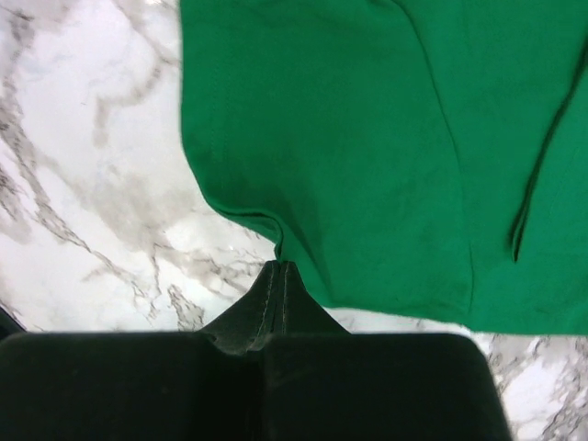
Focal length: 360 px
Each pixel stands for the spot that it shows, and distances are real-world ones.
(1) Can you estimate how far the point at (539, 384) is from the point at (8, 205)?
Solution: approximately 38.1 cm
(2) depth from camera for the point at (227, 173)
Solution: approximately 18.2 cm
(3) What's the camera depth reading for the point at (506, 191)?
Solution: approximately 18.7 cm
